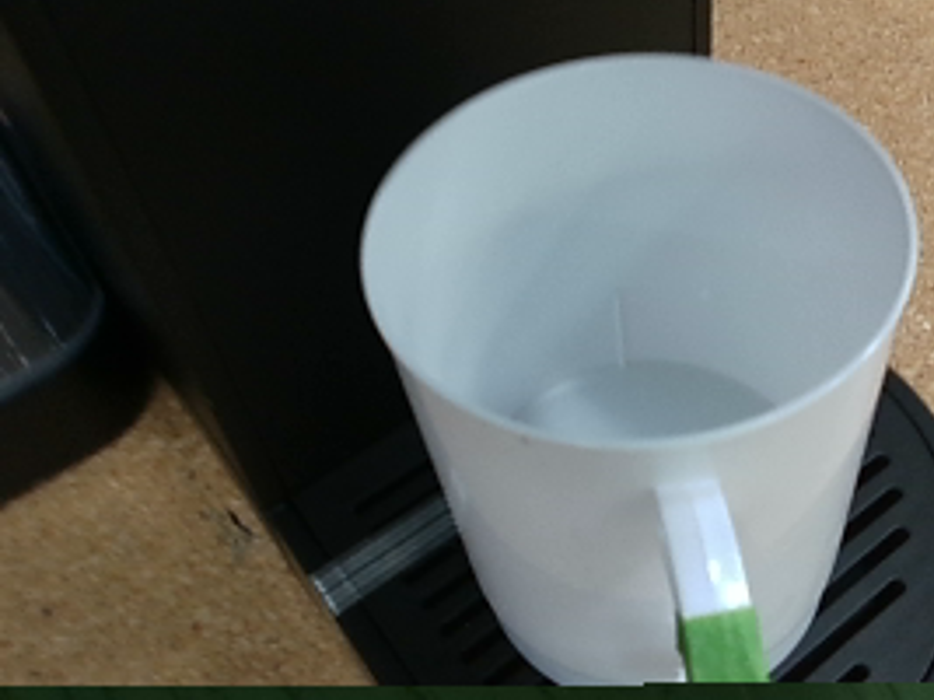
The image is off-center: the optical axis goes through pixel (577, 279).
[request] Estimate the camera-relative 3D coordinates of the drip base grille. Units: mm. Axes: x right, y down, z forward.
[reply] (62, 48, 196)
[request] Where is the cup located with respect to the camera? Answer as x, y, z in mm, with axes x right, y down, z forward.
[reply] (13, 1, 198)
